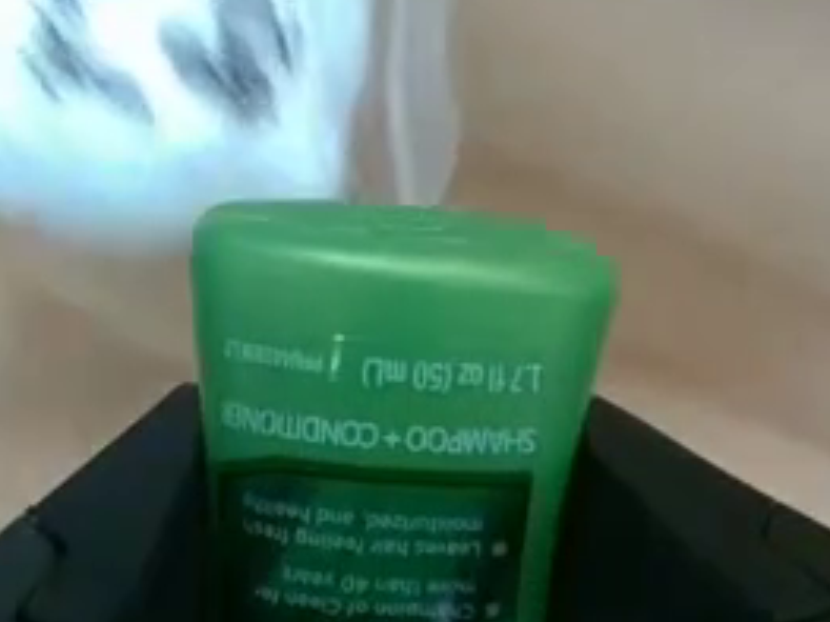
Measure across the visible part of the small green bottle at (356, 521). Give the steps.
Real size ≈ 2.8 cm
Edges: (210, 518), (557, 526)
Size in pixels = √((557 − 210)² + (526 − 518)²) = 347 px
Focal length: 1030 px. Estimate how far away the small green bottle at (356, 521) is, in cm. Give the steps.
Depth = focal length × real size / size in pixels = 1030 × 2.8 / 347 = 8.3 cm
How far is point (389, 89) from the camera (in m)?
0.177
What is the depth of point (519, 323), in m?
0.075
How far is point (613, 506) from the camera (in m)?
0.084
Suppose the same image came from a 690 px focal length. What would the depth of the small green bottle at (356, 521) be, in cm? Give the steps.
Depth = focal length × real size / size in pixels = 690 × 2.8 / 347 = 5.6 cm
